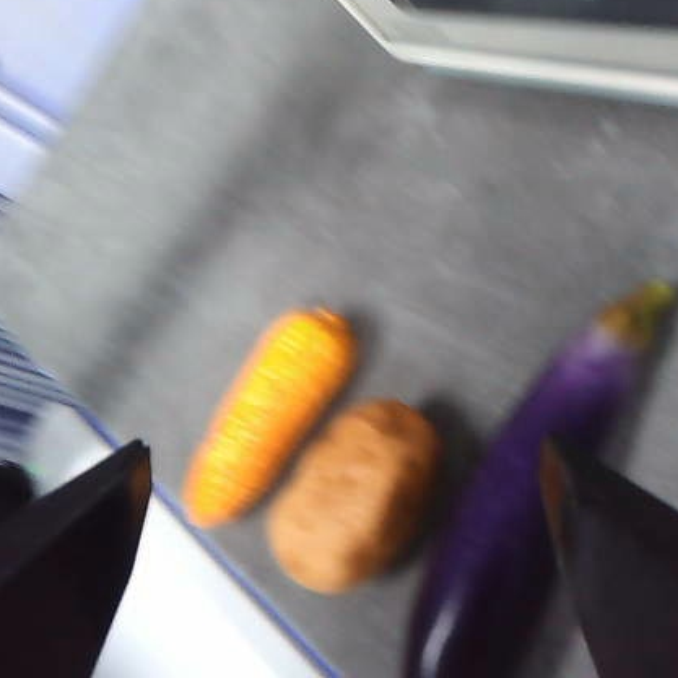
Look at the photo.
I'm teleoperating. How do I nudge the gripper in its own frame to get to the eggplant at pixel (488, 573)? Reply in plain English. Roughly 56 mm to the right, 139 mm down and 126 mm forward.
